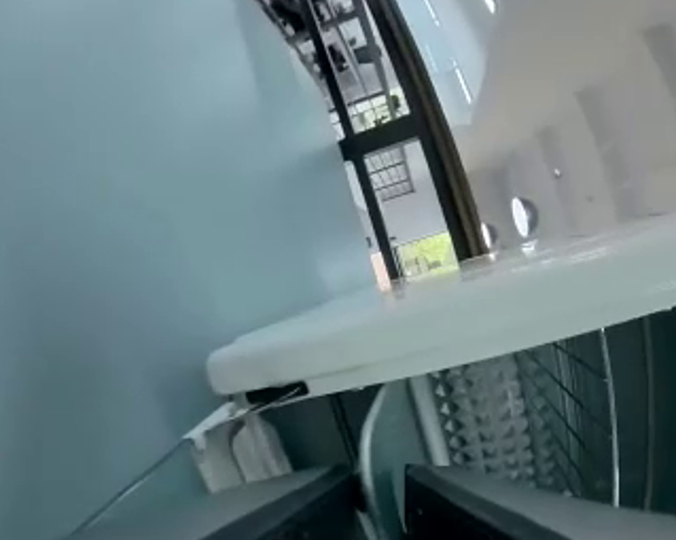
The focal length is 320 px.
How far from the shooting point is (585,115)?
3.15 metres

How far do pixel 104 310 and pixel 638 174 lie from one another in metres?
4.37

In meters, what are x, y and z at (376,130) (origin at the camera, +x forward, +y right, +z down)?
(0.787, 0.090, -0.356)

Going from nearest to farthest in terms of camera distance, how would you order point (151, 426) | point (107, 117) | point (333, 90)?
point (151, 426) → point (107, 117) → point (333, 90)

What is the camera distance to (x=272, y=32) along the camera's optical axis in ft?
1.54

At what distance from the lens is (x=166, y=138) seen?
0.18 m

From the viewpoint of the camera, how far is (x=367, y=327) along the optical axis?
108mm

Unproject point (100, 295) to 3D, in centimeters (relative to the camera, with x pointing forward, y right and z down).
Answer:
(11.6, -9.5, 0.8)

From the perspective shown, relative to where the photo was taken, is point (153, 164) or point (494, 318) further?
point (153, 164)

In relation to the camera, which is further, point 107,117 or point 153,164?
point 153,164

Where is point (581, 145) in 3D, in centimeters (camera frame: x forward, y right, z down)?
(337.7, 306.6, -172.2)

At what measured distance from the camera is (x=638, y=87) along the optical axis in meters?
2.29

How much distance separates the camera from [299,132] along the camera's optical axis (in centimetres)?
45.5

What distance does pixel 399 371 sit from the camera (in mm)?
108

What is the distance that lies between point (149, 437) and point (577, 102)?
4874 mm

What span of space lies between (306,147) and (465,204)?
41.8 centimetres

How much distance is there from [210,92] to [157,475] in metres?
0.27

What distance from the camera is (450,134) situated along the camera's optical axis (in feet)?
2.37

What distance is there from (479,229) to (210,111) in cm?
63.1

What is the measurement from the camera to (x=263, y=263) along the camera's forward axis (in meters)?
0.25

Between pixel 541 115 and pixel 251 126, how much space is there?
4.97m

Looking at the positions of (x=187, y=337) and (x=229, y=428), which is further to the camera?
(x=187, y=337)

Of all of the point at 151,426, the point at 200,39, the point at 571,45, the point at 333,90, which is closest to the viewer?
the point at 151,426
